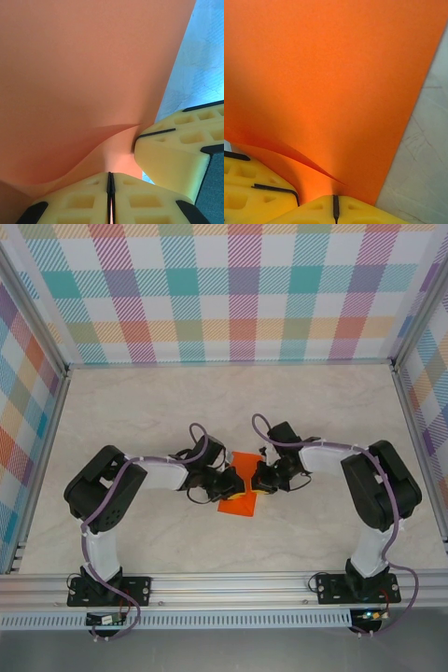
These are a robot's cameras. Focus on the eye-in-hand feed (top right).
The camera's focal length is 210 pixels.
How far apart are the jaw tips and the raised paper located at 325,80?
5.6 cm in a straight line.
